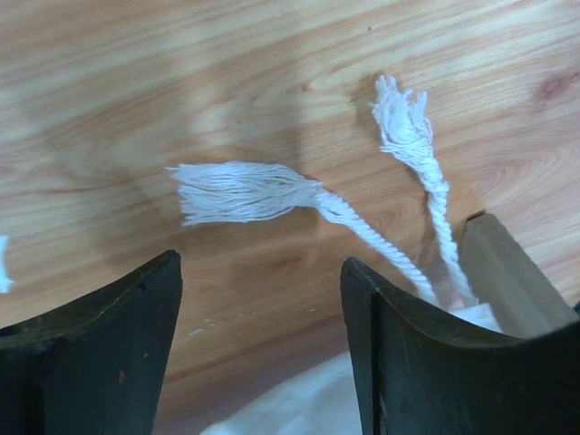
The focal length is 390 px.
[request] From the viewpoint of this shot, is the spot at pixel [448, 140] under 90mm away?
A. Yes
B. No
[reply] B.
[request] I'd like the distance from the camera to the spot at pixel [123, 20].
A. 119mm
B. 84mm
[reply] B.
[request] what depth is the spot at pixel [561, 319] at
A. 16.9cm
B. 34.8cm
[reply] A.
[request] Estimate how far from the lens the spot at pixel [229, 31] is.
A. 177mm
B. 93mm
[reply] B.
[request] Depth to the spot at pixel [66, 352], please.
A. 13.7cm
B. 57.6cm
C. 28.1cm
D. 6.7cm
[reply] D.
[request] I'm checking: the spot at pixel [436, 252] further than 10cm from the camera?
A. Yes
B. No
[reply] A.
